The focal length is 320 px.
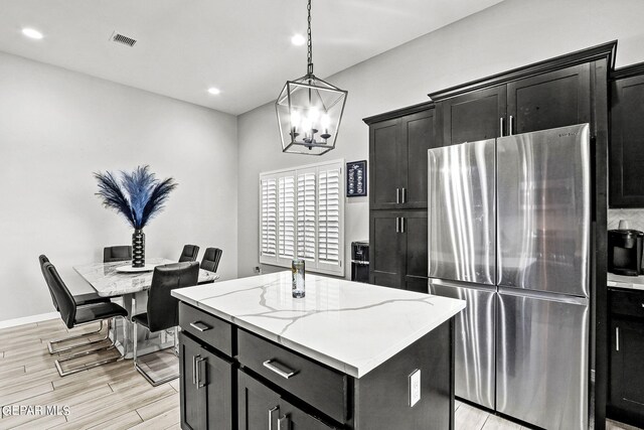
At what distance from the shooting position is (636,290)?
202 cm

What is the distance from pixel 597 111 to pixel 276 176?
4352 millimetres

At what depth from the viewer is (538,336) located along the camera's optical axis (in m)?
2.12

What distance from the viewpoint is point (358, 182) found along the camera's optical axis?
4.19 m

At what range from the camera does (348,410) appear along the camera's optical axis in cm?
104

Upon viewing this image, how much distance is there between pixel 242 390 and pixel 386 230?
2.12 metres

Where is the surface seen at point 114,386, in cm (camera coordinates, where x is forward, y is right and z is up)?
(271, -176, -145)

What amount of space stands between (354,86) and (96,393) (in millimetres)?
4320

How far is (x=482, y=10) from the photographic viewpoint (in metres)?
3.20

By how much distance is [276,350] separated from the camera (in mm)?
1282

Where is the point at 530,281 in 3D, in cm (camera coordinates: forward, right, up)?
(215, 140, -44)

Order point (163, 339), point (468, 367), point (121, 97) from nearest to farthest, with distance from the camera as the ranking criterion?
point (468, 367) → point (163, 339) → point (121, 97)

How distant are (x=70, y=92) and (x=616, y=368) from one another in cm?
658

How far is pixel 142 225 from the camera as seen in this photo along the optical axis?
3744mm

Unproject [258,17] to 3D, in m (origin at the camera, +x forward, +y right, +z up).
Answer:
(3.34, -0.67, 2.05)

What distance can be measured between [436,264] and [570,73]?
1589 mm

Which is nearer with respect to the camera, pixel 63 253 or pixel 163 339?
pixel 163 339

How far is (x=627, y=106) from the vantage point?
7.29 feet

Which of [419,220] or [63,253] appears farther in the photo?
[63,253]

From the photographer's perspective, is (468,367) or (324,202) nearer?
(468,367)

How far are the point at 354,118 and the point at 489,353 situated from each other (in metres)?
3.16

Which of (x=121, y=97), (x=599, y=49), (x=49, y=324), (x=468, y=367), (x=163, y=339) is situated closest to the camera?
(x=599, y=49)

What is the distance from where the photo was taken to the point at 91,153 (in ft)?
15.4
